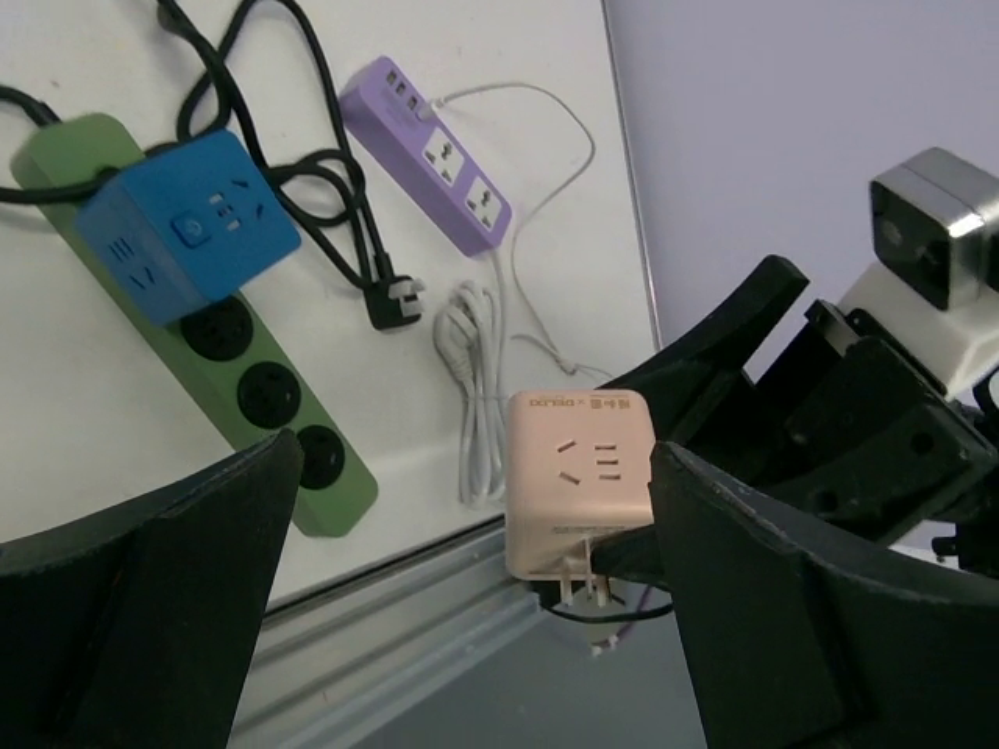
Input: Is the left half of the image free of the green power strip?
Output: no
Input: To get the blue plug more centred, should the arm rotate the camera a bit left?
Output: yes
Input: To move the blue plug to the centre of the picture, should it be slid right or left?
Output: right
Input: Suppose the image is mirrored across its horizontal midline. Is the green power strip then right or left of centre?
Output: left
